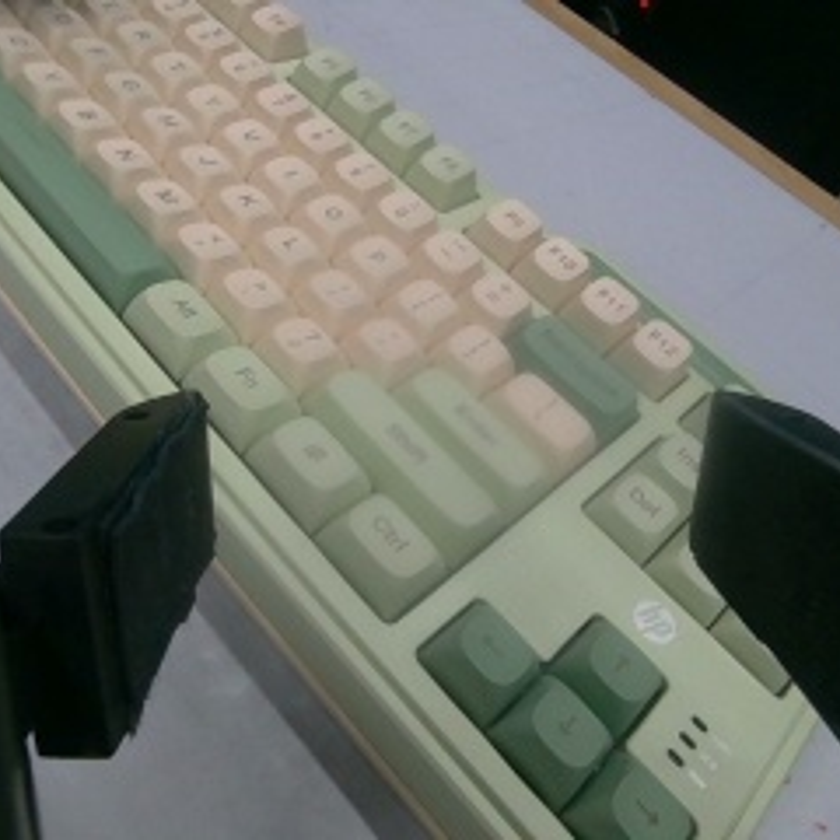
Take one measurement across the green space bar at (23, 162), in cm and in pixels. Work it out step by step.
True size: about 1.8 cm
Opposite edges: (5, 179), (55, 135)
Size in the image = sqrt((55 - 5)^2 + (179 - 135)^2) = 67 px
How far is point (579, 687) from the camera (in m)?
0.15
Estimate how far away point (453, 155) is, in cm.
23.6
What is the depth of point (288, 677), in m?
0.16
